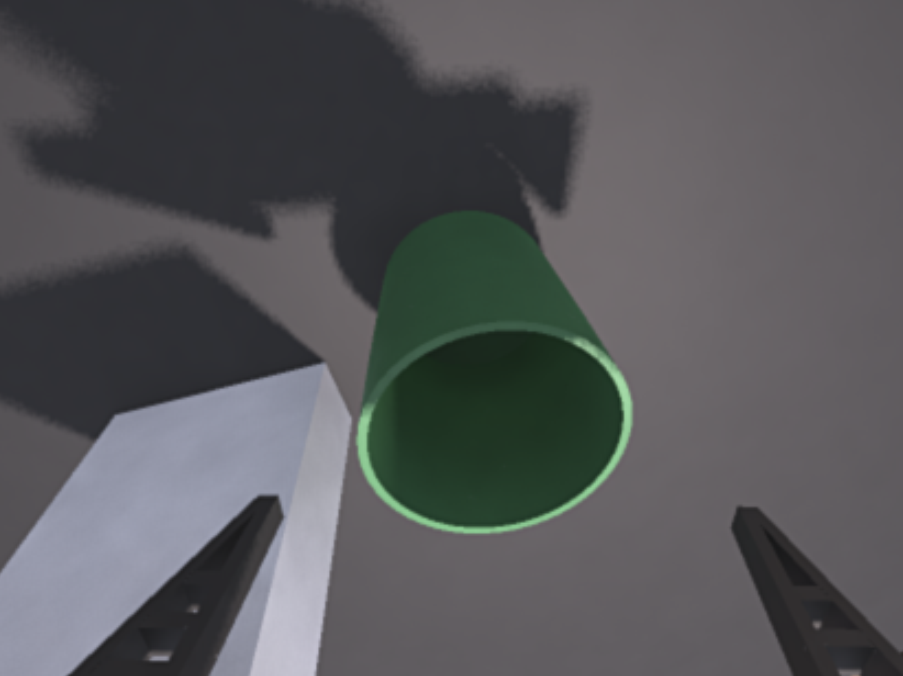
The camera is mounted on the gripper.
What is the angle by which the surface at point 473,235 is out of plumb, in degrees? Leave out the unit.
2

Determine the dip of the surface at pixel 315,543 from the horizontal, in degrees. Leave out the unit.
90

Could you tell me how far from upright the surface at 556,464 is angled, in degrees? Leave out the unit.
1

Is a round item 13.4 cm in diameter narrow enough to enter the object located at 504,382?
No

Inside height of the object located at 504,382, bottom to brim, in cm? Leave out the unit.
9.0

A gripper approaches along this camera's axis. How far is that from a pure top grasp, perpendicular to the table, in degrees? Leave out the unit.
31

